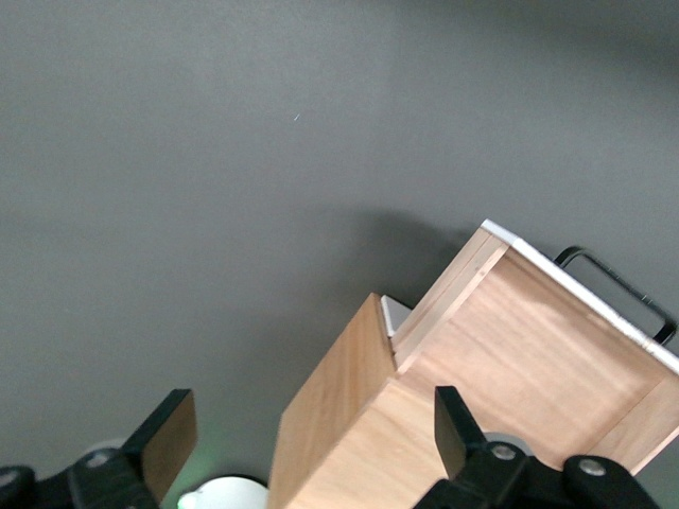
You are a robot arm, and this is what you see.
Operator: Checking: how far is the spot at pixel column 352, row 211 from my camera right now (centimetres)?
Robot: Approx. 54.5 centimetres
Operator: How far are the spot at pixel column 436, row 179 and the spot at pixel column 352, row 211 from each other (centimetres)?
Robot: Approx. 11.6 centimetres
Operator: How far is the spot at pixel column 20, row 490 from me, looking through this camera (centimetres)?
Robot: Approx. 9.6 centimetres
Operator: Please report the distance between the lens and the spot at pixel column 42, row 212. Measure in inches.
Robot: Approx. 21.4 inches
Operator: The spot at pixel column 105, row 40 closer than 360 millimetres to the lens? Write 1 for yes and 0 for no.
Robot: 0
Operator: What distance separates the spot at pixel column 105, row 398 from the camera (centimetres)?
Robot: Approx. 64.6 centimetres
